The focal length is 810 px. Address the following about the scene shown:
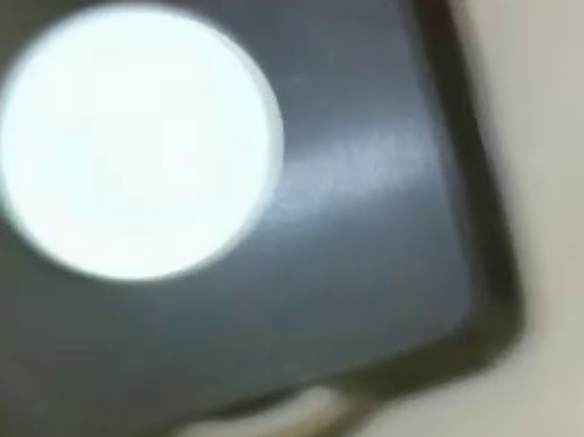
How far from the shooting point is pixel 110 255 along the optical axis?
329 millimetres

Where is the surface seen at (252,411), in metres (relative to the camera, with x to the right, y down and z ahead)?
(-0.019, 0.098, 0.402)

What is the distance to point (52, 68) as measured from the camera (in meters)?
0.325

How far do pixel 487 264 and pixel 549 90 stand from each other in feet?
0.407

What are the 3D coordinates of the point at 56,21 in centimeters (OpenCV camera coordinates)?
(-11.5, -9.9, 38.0)

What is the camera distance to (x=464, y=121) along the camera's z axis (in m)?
0.423

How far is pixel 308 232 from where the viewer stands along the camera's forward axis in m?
0.412

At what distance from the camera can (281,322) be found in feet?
1.336

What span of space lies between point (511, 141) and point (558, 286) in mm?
92

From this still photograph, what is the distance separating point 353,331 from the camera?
420 millimetres

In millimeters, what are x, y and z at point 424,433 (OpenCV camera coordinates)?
(77, 121, 446)

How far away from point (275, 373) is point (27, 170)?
164 millimetres

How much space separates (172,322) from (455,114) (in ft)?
0.604

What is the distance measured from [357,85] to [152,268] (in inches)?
6.24

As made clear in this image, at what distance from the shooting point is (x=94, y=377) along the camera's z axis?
38.0 centimetres

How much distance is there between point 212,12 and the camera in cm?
40.2

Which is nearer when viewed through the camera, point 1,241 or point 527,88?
point 1,241

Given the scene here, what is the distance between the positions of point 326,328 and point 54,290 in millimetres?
140

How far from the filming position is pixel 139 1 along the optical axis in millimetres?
392
